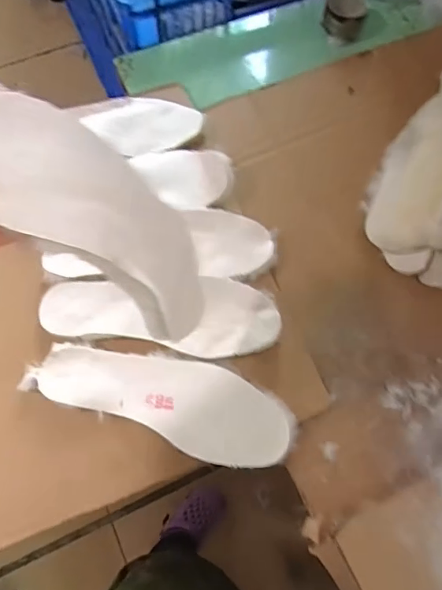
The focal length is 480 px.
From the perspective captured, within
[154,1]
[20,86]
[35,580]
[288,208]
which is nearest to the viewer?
[288,208]

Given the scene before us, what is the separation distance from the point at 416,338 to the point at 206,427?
0.27 meters

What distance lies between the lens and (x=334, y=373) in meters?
0.55

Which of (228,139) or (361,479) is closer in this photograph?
(361,479)

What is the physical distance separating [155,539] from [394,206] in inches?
36.49

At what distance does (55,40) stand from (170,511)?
161.6cm

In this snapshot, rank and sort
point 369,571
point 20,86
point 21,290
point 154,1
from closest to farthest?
point 369,571, point 21,290, point 154,1, point 20,86

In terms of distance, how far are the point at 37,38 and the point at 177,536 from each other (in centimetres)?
170.5

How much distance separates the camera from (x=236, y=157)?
65.5 cm

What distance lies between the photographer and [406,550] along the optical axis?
1.478 ft

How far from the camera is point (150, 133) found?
2.180 ft

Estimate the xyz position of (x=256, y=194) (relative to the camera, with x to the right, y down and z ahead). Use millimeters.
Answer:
(47, -132, 630)

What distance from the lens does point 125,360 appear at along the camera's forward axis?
1.742 ft

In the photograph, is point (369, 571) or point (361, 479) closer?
point (369, 571)

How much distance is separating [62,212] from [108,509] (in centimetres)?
107.9

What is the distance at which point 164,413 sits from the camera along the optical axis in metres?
0.51

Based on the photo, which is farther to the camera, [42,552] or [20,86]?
[20,86]

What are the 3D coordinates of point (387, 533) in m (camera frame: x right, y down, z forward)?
(0.162, 0.233, 0.458)

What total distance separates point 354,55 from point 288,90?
0.12 metres

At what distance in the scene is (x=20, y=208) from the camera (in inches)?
10.15

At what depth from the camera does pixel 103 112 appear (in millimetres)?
660

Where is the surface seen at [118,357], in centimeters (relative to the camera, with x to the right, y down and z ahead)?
(-11.3, 6.9, 53.2)

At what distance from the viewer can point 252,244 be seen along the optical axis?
57.9 cm
